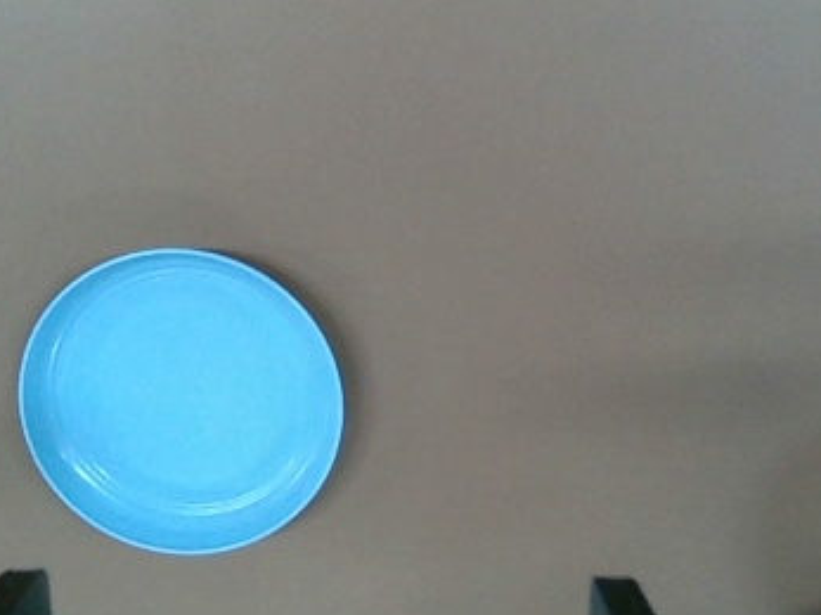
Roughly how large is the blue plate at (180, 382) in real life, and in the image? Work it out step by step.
Actual size ≈ 20.1 cm
Opposite edges: (20, 402), (341, 402)
Apparent size = 341 - 20 = 321 px
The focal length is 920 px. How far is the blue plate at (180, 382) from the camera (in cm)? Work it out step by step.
Distance = focal length × actual size / apparent size = 920 × 20.1 / 321 = 57.6 cm
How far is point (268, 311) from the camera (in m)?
0.563
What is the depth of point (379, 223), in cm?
55.5
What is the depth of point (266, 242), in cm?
55.8
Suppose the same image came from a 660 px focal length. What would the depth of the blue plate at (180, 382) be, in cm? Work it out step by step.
Distance = focal length × actual size / apparent size = 660 × 20.1 / 321 = 41.3 cm
